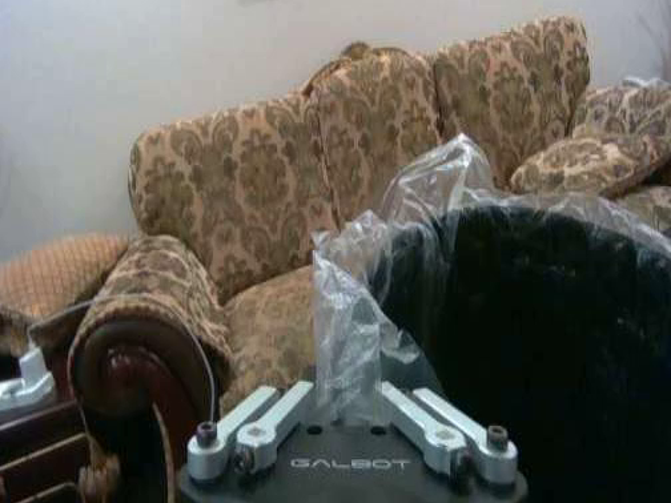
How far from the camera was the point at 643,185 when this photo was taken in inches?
61.54

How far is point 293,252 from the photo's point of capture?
1688 mm

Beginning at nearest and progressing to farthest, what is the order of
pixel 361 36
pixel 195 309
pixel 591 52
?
pixel 195 309
pixel 361 36
pixel 591 52

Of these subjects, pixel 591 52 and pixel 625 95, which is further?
pixel 591 52

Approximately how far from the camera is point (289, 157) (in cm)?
169.7

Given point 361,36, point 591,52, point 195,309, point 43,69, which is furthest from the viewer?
point 591,52

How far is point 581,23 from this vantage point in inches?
78.19

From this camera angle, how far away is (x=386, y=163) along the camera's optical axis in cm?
178.0

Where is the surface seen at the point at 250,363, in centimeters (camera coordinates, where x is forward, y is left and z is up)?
(119.5, 23.6, -23.1)

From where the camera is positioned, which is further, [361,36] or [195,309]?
[361,36]

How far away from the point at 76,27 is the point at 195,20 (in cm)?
46.7

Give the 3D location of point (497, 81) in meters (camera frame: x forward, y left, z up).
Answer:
(1.875, -0.690, 0.548)

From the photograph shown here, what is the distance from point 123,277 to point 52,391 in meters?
0.29

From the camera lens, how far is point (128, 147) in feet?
5.88

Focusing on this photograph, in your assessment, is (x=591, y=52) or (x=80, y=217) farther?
(x=591, y=52)

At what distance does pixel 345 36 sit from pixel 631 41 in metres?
1.66

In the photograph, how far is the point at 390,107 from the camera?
179.2 centimetres

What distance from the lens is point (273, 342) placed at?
49.03 inches

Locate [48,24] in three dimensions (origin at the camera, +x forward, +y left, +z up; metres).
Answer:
(1.641, 1.145, 0.679)

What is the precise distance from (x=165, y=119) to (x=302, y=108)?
0.61 meters

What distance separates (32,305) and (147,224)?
1.384 feet

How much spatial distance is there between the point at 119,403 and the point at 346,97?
1.18 metres

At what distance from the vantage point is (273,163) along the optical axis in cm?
167.9
